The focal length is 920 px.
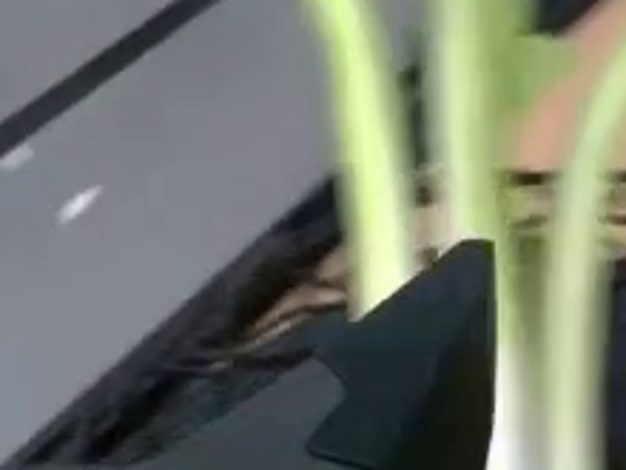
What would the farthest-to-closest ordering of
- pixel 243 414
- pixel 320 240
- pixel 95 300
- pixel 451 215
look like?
pixel 95 300 > pixel 320 240 > pixel 451 215 > pixel 243 414

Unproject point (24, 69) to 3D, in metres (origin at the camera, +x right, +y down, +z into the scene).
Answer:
(-0.523, -0.313, 1.866)

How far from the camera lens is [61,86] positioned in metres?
1.822

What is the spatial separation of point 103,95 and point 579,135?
160.1cm

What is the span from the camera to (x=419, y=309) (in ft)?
0.291

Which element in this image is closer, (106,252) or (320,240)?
(320,240)

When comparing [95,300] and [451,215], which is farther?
[95,300]

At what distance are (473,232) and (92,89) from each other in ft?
5.374

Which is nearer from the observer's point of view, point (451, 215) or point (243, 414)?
point (243, 414)

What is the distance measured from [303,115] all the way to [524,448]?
142.3 centimetres

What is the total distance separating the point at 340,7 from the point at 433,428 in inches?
8.68

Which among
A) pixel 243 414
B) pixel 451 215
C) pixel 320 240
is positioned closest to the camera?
pixel 243 414

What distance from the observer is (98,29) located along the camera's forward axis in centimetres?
188.3

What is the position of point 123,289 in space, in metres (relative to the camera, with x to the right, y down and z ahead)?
(-0.275, 0.078, 1.527)

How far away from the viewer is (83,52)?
1855mm

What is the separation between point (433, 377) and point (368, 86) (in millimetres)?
203

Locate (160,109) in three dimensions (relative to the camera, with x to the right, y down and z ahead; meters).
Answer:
(-0.259, -0.225, 1.726)

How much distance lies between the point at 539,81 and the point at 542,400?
0.089 m

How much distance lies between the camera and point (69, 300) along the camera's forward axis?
1.537 meters

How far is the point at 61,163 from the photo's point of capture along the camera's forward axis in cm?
170.9

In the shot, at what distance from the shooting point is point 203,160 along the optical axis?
64.26 inches

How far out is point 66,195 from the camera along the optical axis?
65.44 inches

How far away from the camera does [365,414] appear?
2.75 inches
